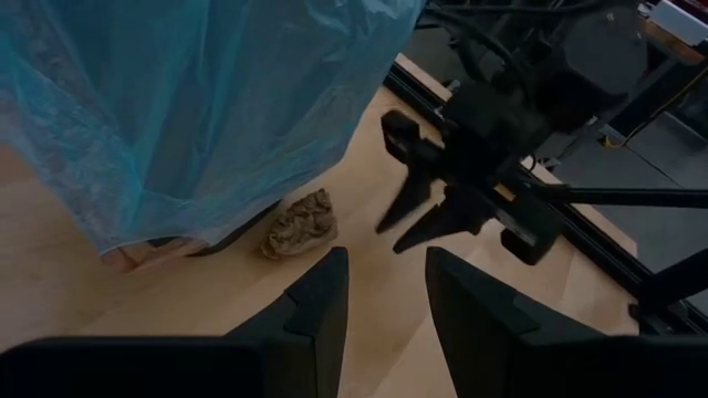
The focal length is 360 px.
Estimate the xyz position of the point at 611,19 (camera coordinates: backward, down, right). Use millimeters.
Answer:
(-259, -134, 186)

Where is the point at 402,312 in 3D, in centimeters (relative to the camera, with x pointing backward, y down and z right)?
(-34.7, 10.7, 4.4)

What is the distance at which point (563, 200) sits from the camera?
560 millimetres

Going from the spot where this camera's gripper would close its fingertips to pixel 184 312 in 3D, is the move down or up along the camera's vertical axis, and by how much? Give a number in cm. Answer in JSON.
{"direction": "down", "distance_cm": 6.2}

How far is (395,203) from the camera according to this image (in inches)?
12.41

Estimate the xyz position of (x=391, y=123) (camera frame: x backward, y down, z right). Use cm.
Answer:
(-33.7, -7.4, 3.3)

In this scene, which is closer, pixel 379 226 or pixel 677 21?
pixel 379 226

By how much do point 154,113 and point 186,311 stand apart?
0.177m

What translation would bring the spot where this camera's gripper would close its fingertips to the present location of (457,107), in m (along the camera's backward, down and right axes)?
(-0.163, -0.091, 0.067)

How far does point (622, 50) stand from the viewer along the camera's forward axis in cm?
25.5

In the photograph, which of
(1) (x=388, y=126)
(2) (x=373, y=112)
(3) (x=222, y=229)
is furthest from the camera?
(2) (x=373, y=112)

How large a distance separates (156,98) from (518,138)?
0.772 ft

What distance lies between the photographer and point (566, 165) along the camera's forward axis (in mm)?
2689

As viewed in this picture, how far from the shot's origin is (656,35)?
181.9 centimetres

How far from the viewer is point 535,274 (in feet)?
1.576

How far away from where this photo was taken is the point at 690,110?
13.642ft

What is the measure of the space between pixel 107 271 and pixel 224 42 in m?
0.212

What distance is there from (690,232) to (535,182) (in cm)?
332.7

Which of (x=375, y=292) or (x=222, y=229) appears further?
(x=375, y=292)

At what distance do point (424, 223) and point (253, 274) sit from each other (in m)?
0.151

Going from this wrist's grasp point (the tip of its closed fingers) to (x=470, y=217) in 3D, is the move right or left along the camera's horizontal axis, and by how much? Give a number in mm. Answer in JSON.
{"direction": "right", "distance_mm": 86}

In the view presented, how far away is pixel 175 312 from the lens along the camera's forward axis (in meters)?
0.259

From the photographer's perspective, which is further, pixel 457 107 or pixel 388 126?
pixel 388 126

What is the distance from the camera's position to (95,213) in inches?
5.99

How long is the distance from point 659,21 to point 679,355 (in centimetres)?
247.7

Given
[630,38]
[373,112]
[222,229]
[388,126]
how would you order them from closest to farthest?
[222,229], [630,38], [388,126], [373,112]

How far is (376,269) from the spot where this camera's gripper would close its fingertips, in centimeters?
26.3
